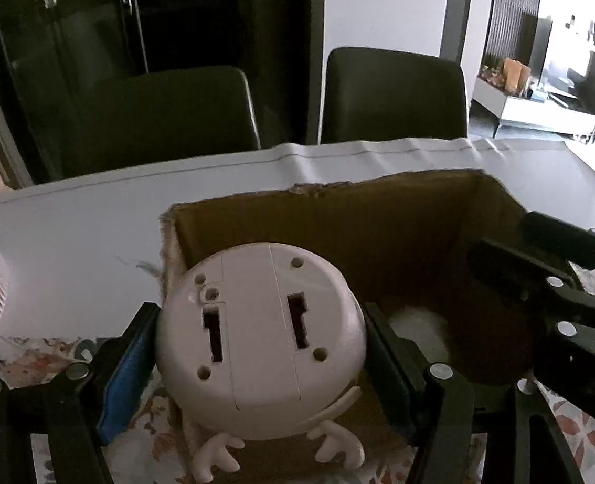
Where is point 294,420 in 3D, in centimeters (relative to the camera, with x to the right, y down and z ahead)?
(0.0, 4.9, 7.9)

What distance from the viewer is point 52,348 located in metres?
0.242

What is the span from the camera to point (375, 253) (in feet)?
0.780

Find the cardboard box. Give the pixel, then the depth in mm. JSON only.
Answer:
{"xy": [393, 234], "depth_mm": 230}

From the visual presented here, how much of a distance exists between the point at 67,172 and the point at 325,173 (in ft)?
1.492

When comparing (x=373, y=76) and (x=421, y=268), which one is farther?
(x=373, y=76)

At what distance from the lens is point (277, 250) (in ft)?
0.366

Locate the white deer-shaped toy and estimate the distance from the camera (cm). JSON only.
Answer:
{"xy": [262, 345], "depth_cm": 8.7}

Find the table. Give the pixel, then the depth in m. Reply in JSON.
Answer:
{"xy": [77, 234], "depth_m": 0.349}

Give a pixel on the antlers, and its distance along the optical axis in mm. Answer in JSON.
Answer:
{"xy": [216, 457], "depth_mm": 74}

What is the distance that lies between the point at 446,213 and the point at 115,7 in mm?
1343

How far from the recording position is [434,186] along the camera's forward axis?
0.210 meters

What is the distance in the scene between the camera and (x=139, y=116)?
463 millimetres

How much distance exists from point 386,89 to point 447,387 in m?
0.706

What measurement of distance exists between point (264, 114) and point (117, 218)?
50.95 inches

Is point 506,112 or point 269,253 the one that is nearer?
point 269,253

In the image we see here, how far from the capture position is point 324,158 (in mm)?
478

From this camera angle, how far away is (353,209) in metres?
0.204

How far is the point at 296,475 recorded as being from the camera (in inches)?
7.86

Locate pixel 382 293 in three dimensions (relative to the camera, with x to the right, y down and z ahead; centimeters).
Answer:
(7.5, 4.5, 27.5)

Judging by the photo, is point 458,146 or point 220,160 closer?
point 220,160
